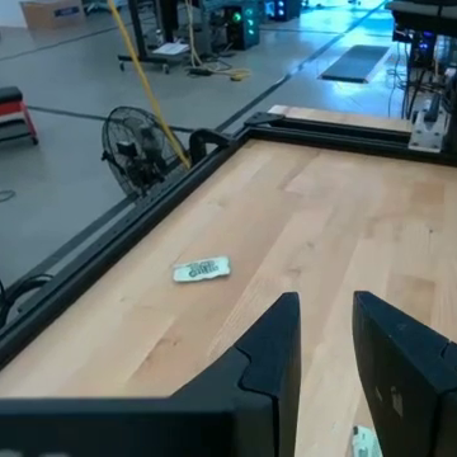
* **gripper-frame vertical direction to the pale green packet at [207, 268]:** down
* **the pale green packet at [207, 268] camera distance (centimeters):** 45.8
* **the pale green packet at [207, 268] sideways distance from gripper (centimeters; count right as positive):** -9.8
